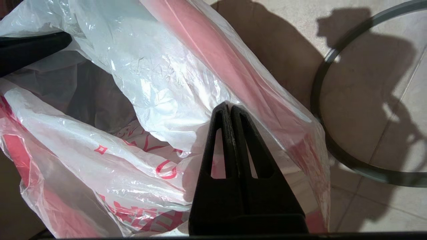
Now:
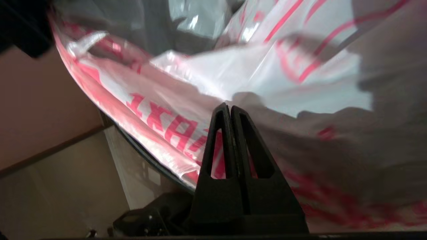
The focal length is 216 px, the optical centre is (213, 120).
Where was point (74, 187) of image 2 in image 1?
out of view
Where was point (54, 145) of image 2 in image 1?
out of view
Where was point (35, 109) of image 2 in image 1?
out of view
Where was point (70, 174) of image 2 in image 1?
out of view
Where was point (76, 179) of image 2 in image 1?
out of view
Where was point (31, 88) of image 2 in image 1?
out of view
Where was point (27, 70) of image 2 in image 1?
out of view
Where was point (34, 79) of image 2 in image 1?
out of view
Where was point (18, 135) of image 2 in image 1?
out of view
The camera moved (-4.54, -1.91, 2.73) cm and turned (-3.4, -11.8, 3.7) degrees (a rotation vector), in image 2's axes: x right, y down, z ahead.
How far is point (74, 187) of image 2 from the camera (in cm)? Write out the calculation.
Match in image 1: out of view, so can't triangulate
Estimated depth ≈ 83.3 cm
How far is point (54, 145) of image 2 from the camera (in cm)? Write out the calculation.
Match in image 1: out of view, so can't triangulate
Estimated depth ≈ 70.0 cm
